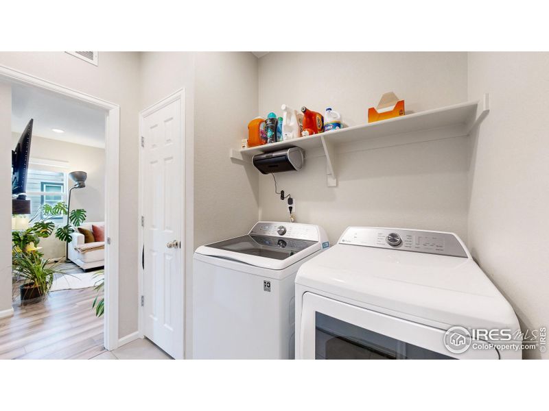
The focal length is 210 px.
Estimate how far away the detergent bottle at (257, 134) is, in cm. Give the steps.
Endpoints: (255, 117), (257, 146)
Real span ~ 24.3 cm
Apparent span = sqrt((257 - 255)**2 + (146 - 117)**2) = 29 px
Distance = focal length * real span / apparent span = 210 * 24.3 / 29 = 176.0 cm
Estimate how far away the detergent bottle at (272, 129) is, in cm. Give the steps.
Endpoints: (271, 112), (270, 143)
Real span ~ 25.4 cm
Apparent span = sqrt((271 - 270)**2 + (143 - 112)**2) = 31 px
Distance = focal length * real span / apparent span = 210 * 25.4 / 31 = 172.1 cm
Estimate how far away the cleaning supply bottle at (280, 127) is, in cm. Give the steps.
Endpoints: (279, 116), (279, 141)
Real span ~ 20.3 cm
Apparent span = 141 - 116 = 25 px
Distance = focal length * real span / apparent span = 210 * 20.3 / 25 = 170.5 cm
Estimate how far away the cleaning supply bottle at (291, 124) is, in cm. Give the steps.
Endpoints: (286, 104), (286, 140)
Real span ~ 27.3 cm
Apparent span = 140 - 104 = 36 px
Distance = focal length * real span / apparent span = 210 * 27.3 / 36 = 159.2 cm
